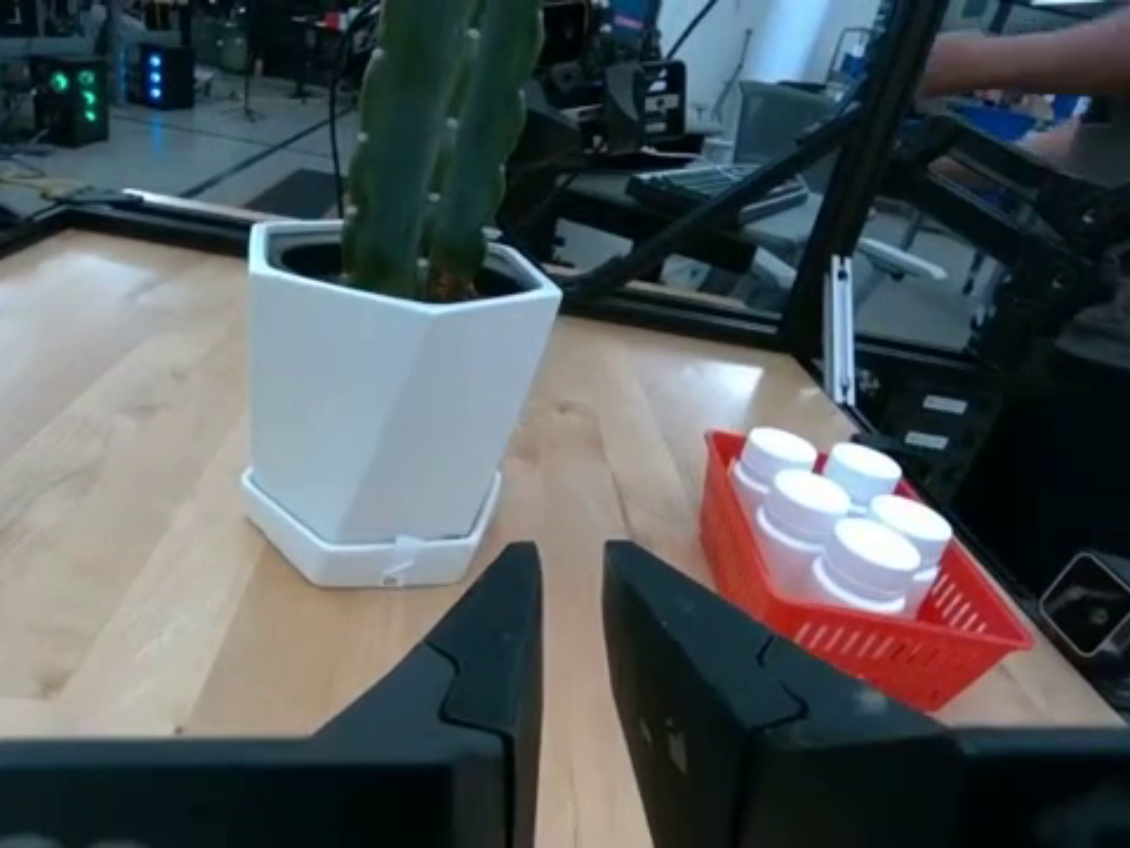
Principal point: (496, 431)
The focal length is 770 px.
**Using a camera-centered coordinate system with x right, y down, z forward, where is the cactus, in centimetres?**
(-1.3, -14.3, 28.0)

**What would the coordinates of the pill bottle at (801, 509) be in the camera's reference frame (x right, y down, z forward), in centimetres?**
(14.0, 3.6, 34.9)

